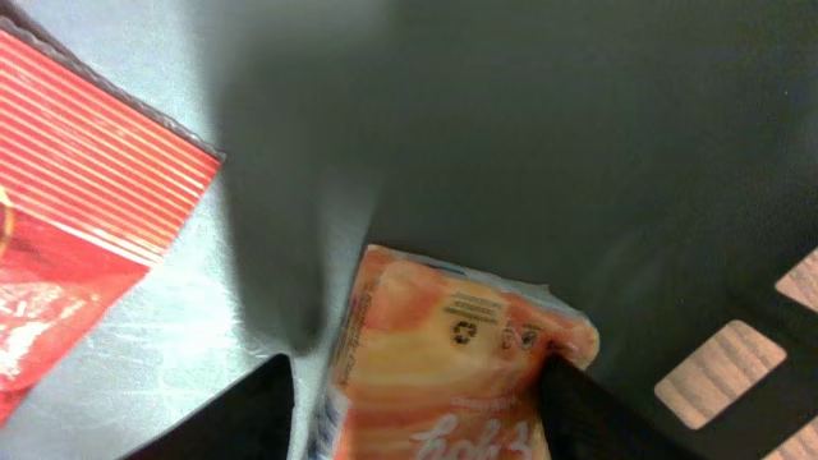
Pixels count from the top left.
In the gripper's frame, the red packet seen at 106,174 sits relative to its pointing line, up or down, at 4.8 cm up.
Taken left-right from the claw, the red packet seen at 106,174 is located 5.7 cm to the left.
